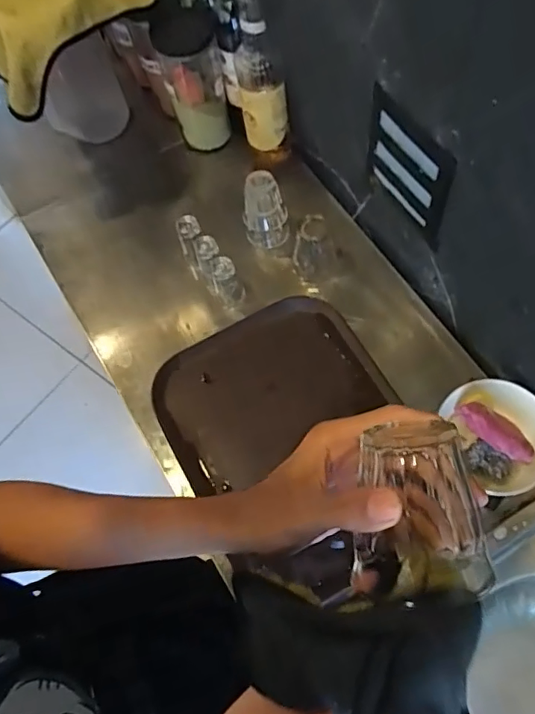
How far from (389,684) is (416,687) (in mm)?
12

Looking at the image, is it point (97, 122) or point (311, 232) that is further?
point (97, 122)

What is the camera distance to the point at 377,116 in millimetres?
670

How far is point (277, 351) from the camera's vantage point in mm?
800

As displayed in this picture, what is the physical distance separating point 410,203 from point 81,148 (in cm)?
62.8

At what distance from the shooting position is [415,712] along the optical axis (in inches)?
8.42

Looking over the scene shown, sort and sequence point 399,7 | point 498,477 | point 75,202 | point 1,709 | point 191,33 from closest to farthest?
point 1,709
point 399,7
point 498,477
point 191,33
point 75,202

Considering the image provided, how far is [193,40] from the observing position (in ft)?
2.820

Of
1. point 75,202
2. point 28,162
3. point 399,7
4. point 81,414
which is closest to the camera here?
point 399,7

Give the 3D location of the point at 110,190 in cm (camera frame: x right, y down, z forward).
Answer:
(-26.2, -27.5, 96.2)

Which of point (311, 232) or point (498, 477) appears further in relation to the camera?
point (311, 232)

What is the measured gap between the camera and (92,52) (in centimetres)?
89.4

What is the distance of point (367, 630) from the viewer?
23.9cm

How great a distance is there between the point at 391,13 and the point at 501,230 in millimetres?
247

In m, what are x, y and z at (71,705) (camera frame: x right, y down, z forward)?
(-0.131, 0.235, 0.343)

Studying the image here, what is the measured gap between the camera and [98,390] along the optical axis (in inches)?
68.08

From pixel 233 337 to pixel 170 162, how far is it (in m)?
0.380

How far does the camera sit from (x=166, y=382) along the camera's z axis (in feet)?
2.564

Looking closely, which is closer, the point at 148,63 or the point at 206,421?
the point at 206,421

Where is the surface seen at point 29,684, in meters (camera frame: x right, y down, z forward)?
(-0.150, 0.208, 0.326)

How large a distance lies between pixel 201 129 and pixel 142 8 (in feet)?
0.570

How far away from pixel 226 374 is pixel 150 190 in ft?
1.281

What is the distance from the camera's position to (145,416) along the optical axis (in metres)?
0.779
